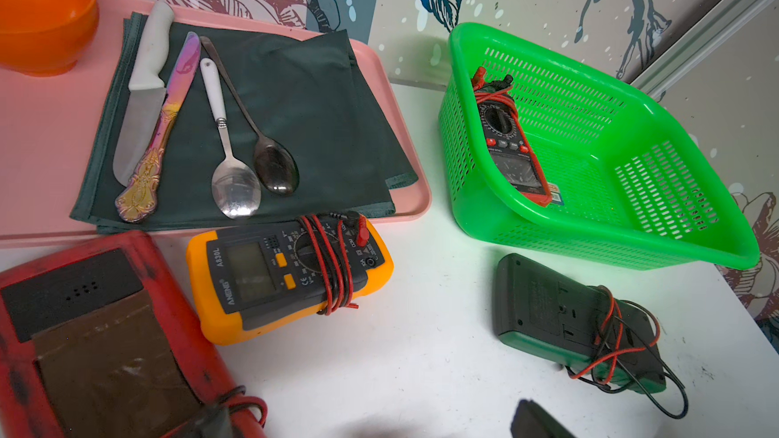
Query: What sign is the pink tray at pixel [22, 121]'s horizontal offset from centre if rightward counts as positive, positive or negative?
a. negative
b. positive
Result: a
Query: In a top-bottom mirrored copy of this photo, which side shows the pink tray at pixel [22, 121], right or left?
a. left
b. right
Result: a
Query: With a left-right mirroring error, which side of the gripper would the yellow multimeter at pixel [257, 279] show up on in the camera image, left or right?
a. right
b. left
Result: a
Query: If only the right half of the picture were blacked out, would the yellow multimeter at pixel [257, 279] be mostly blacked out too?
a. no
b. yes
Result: a
